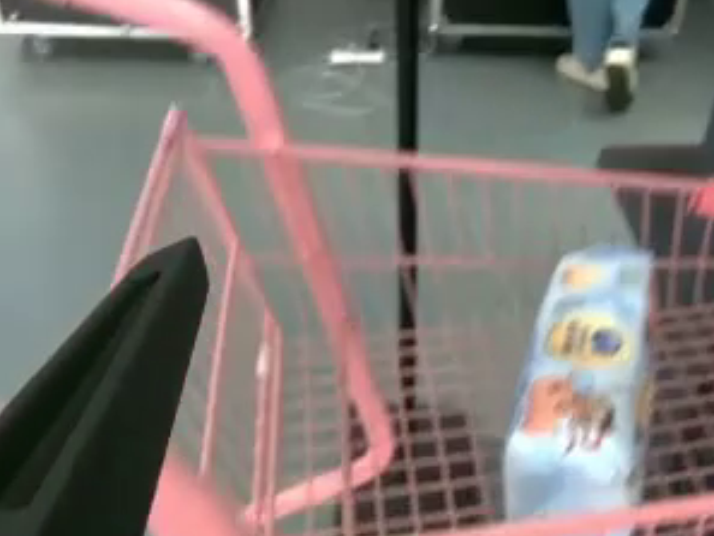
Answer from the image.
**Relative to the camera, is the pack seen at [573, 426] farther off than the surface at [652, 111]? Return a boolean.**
false

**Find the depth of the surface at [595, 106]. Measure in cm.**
218.9 centimetres

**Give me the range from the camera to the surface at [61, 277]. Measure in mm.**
1653 millimetres

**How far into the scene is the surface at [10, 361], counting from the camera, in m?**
1.475 metres

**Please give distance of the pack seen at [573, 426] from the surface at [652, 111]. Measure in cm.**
195.5 centimetres

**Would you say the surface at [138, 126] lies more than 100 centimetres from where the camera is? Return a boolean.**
true

